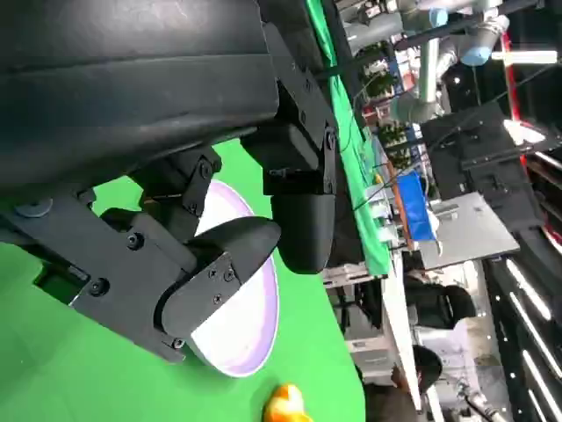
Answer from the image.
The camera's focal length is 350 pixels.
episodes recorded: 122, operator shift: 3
How far back from the lens is the plate at (250, 329) (centimeters)?
Roughly 38.1 cm
For this photo, is the spot at (219, 316) or the spot at (441, 47) closer to the camera?
The spot at (219, 316)
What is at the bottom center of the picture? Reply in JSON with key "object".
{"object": "small orange and yellow item"}
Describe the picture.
A black robotic gripper hangs over a white dish with a lilac rim on a green surface, with a cluttered indoor space and other robotic equipment tilted in the background.
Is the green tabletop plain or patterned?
Plain green
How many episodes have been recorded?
122 episodes
